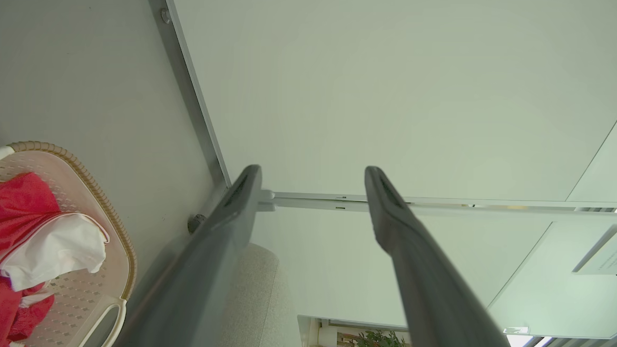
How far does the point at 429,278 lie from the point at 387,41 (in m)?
0.631

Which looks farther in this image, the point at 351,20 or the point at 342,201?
the point at 342,201

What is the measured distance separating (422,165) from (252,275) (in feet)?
1.901

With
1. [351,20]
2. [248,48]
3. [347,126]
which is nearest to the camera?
[351,20]

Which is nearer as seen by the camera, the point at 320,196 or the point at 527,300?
the point at 320,196

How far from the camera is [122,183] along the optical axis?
56.1cm

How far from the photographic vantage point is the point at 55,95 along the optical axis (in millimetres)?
411

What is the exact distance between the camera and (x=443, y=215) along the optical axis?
0.905 meters

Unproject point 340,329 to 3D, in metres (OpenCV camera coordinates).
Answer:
(0.555, 2.724, 4.586)

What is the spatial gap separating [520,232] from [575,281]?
45.9 centimetres

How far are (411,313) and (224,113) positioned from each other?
76.8cm

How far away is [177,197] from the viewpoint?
75.1 centimetres

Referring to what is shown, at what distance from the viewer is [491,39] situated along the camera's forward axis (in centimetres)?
54.6

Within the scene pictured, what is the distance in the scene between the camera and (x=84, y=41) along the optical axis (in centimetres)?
44.9

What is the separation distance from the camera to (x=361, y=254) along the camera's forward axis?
111.3 cm

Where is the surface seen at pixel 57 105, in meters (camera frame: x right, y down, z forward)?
(-0.435, -0.118, 0.415)

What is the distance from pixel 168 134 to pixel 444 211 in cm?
91.1

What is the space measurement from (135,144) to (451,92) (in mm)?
780

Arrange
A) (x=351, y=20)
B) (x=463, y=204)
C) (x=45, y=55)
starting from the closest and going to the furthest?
1. (x=45, y=55)
2. (x=351, y=20)
3. (x=463, y=204)

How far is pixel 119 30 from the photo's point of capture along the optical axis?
1.712 ft

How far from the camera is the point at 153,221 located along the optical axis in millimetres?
660

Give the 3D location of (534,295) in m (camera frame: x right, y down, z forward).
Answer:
(1.013, 0.550, 1.140)
